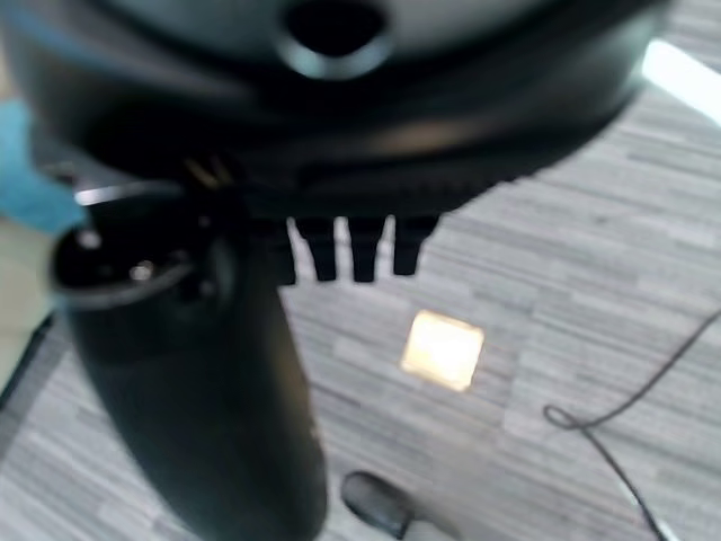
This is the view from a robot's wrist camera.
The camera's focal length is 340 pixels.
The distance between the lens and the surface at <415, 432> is 60.2 cm.
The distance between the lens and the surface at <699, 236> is 62.6 cm.
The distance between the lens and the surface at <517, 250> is 67.9 cm.
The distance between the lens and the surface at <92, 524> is 65.0 cm.
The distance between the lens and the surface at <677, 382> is 56.3 cm.
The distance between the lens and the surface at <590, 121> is 5.7 cm.
